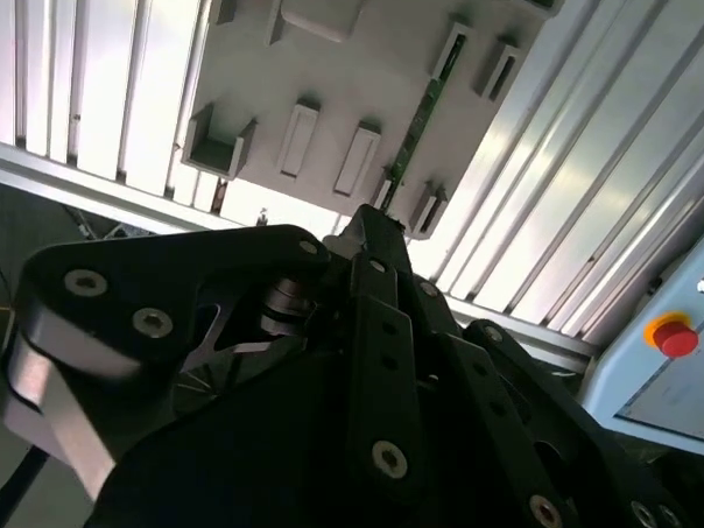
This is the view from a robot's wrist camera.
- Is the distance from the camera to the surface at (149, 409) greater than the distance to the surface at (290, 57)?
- no
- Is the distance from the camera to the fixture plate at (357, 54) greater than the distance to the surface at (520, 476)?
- yes
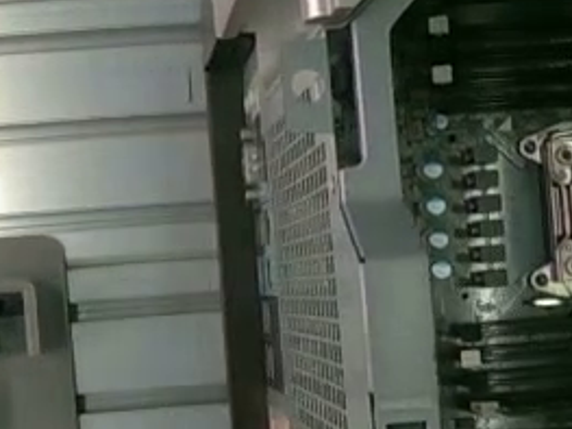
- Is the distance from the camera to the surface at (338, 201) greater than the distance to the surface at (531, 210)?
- no
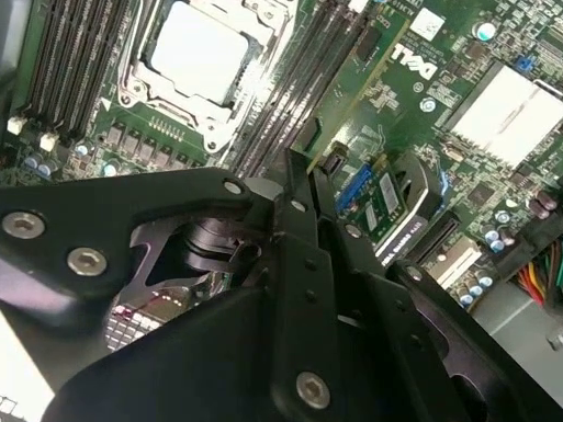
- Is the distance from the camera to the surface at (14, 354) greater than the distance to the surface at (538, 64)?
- no
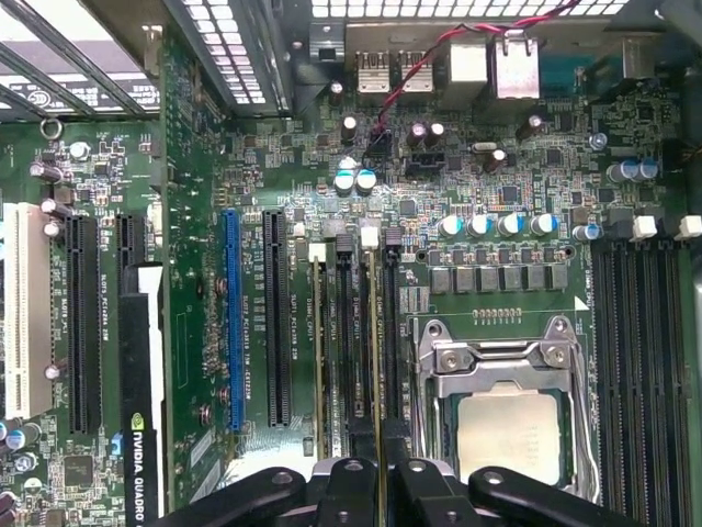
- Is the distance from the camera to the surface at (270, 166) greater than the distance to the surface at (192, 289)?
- yes
